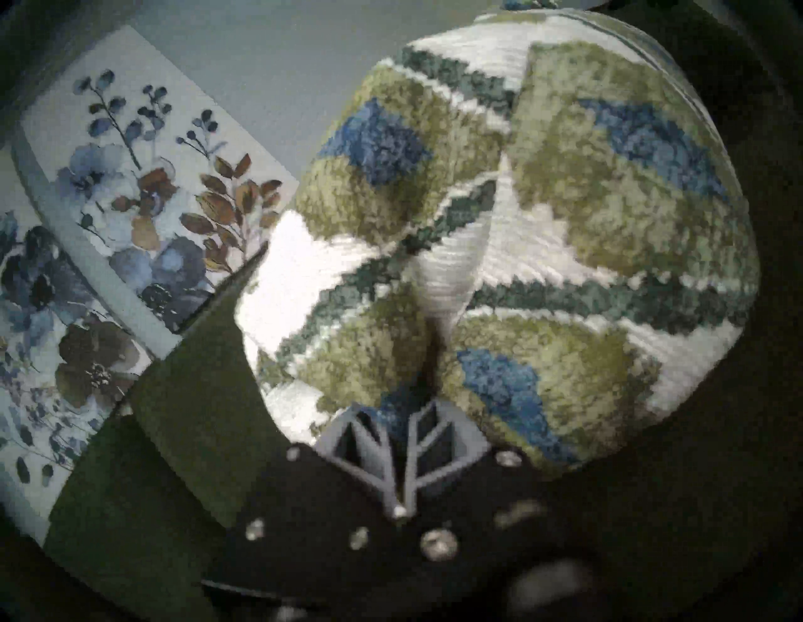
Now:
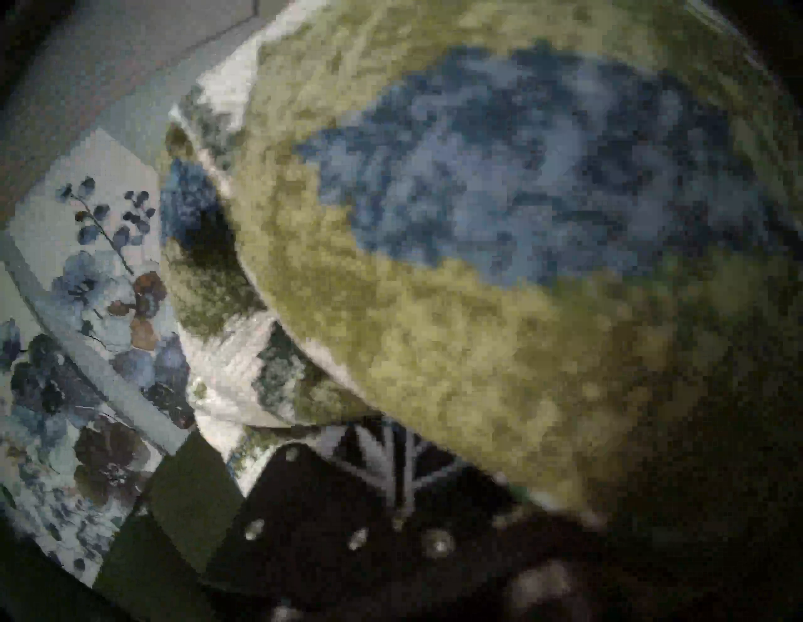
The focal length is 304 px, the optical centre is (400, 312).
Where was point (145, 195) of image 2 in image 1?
[162, 91]
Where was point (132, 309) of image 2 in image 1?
[136, 205]
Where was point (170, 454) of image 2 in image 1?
[159, 358]
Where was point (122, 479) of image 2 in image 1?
[105, 380]
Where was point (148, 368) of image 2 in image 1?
[146, 268]
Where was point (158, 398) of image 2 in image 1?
[153, 300]
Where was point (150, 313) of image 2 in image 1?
[154, 212]
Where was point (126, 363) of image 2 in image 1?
[124, 261]
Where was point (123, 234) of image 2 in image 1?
[135, 129]
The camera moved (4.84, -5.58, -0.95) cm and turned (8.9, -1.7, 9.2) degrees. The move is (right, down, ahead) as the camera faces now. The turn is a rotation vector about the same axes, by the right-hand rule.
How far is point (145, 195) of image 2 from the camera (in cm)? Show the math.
Same point in image 1: (162, 91)
Lens distortion: too large to triangulate
Depth ~ 97.6 cm
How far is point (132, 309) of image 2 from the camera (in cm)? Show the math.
Same point in image 1: (136, 205)
Lens distortion: too large to triangulate
Depth ~ 87.0 cm
